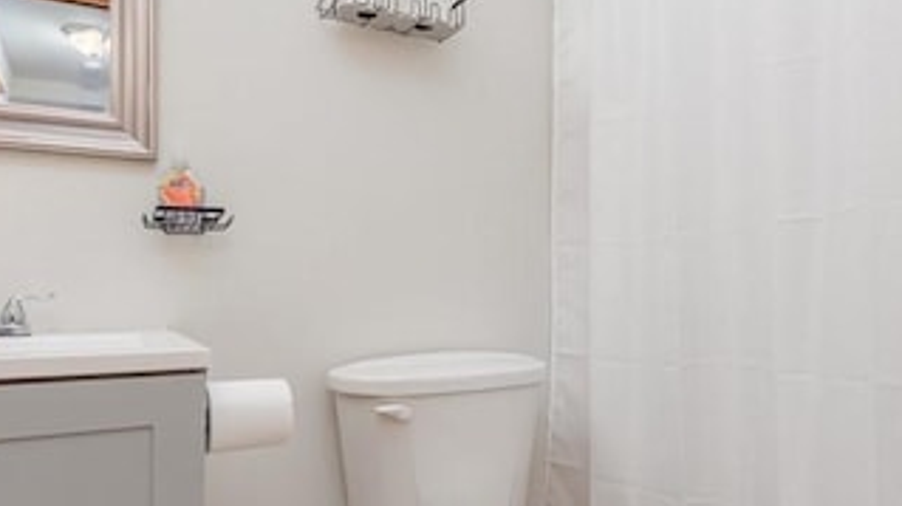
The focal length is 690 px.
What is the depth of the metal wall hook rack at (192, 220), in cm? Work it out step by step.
Opposite edges: (141, 219), (233, 219)
Real span ≈ 16.7 cm
Span in the image = 233 - 141 = 92 px
Depth = focal length × real span / span in the image = 690 × 16.7 / 92 = 125.2 cm
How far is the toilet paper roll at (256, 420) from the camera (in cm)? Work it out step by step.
Opposite edges: (207, 415), (295, 415)
Real span ≈ 13.3 cm
Span in the image = 295 - 207 = 88 px
Depth = focal length × real span / span in the image = 690 × 13.3 / 88 = 104.3 cm
